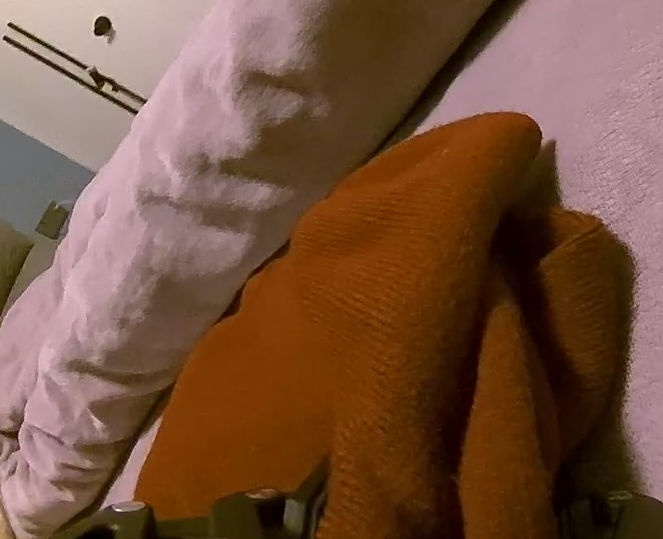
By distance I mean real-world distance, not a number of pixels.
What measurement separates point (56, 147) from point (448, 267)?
266.7cm

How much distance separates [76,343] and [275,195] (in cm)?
26.2

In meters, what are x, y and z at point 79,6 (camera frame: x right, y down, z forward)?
(-0.964, -0.978, 1.961)

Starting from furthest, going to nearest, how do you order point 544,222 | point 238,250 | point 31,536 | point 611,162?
point 31,536 > point 238,250 > point 611,162 > point 544,222

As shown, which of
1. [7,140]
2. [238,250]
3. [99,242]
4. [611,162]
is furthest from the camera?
[7,140]

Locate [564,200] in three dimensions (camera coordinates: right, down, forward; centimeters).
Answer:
(7.0, -2.2, 17.2)

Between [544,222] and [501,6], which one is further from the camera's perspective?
[501,6]

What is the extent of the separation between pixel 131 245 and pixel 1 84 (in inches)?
90.75

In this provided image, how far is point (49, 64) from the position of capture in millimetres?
2133

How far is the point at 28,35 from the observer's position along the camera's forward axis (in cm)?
203.8

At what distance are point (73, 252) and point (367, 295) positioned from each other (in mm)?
719

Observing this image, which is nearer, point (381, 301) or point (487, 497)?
point (487, 497)

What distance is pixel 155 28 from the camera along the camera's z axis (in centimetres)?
203.1

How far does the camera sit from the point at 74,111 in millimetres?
2286

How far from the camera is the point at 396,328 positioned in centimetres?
11.0

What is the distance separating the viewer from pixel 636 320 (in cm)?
12.1

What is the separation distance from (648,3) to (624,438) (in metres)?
0.156

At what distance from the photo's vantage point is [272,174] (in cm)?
35.6

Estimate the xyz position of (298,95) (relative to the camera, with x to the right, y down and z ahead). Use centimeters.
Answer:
(-2.0, -9.5, 32.3)

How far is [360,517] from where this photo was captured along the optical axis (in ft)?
0.306

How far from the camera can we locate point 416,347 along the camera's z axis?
0.106 m
